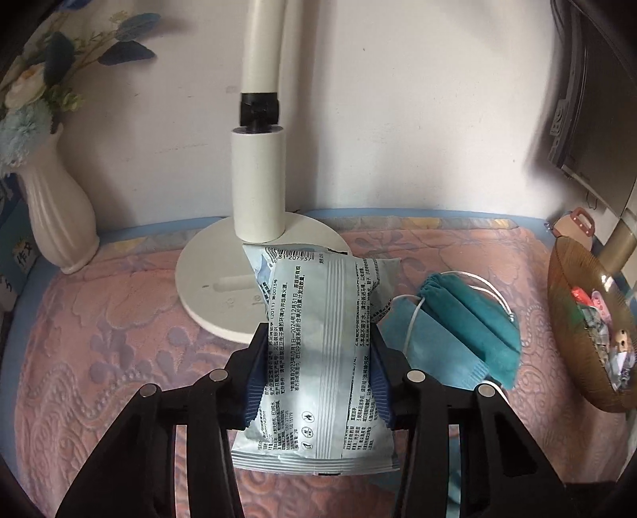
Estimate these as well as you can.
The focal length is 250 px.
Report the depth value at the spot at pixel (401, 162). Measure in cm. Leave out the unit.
27.3

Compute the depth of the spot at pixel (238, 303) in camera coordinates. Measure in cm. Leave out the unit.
16.6

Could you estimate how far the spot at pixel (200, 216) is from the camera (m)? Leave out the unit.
0.275

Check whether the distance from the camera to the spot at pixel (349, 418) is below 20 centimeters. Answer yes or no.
yes

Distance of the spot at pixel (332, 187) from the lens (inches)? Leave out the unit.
11.2

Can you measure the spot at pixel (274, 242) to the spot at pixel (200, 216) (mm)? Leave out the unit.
125

